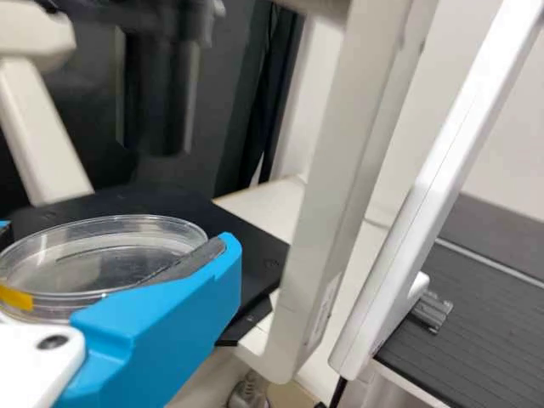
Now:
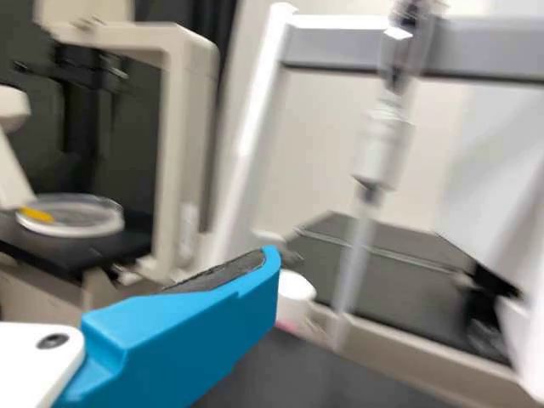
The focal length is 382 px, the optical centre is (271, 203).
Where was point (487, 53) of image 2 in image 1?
out of view
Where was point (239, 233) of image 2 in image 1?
[396, 309]
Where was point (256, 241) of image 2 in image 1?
[405, 303]
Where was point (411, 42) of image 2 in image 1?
out of view
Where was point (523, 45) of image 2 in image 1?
out of view
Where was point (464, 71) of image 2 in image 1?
out of view
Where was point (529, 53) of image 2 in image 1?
out of view
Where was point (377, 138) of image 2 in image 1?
out of view
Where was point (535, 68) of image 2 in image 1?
out of view
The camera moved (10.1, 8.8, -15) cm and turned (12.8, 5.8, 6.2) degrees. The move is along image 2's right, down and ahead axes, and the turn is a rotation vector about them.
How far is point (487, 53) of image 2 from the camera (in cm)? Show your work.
Same point in image 1: out of view, so can't triangulate
Depth by eye ≈ 31.0 cm
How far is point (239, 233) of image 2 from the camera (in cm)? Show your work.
Same point in image 1: (396, 309)
Lens distortion: small
Corrected for the turn = (396, 309) rotated by (-12.8, -5.8, -6.2) degrees = (379, 390)
Shift in y = 390 − 233 = 157 px
Pixels from centre = 390 − 203 = 187 px
Depth = (focal length × move down − pixels from centre × move ahead) / shift = (382 × 8.8 − 187 × (-15)) / 157 = (3361.6 − (-2805)) / 157 = 6166.6 / 157 = 39.3 cm
